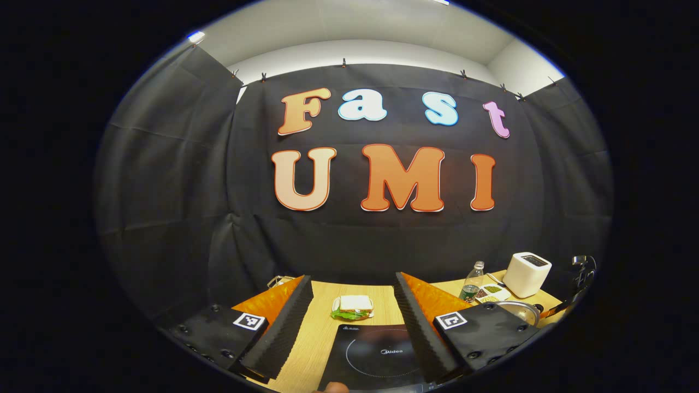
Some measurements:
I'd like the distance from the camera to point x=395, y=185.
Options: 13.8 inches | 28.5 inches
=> 28.5 inches
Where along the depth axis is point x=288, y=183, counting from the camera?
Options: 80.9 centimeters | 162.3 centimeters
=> 80.9 centimeters
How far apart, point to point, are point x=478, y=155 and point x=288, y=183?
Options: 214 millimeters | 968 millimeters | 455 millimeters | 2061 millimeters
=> 968 millimeters
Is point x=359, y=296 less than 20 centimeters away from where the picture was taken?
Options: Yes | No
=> No
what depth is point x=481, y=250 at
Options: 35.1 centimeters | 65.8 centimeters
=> 65.8 centimeters
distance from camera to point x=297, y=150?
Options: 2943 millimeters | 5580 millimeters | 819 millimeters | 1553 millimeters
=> 819 millimeters
